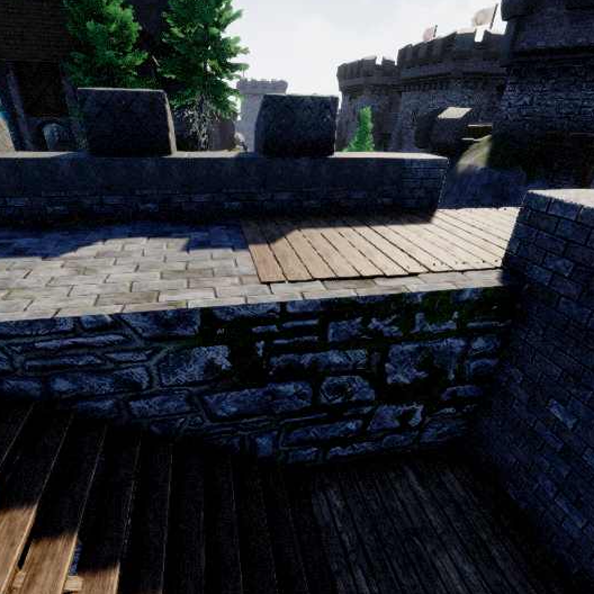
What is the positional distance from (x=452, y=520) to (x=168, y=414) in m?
3.93

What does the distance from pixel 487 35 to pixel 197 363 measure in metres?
40.4

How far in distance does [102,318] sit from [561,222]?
495cm

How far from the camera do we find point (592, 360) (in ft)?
12.7

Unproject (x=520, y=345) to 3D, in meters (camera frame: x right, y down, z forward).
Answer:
(2.81, 0.63, 4.73)

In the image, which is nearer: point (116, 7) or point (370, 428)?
point (370, 428)

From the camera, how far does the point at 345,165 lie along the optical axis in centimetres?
690

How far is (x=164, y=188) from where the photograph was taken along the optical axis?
20.6 ft

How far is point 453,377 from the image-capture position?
5045mm

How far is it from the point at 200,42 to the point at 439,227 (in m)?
19.9

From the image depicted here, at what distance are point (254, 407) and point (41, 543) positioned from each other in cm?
239

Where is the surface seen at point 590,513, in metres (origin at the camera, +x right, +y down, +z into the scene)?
(3.11, 2.32, 3.96)

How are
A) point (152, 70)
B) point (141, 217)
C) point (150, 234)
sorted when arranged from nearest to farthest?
point (150, 234) < point (141, 217) < point (152, 70)

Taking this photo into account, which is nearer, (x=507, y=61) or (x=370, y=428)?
(x=370, y=428)

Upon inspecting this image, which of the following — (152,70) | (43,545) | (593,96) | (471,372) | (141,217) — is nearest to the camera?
(43,545)

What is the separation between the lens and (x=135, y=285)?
160 inches

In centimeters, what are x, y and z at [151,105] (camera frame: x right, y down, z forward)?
(-242, -316, 592)

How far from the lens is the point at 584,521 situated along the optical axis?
4.02 m

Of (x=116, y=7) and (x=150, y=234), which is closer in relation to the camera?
(x=150, y=234)

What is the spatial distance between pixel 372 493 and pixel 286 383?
7.04 ft

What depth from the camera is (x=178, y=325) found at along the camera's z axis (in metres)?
3.68

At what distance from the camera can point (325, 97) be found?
6.55 meters

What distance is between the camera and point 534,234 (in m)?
4.46
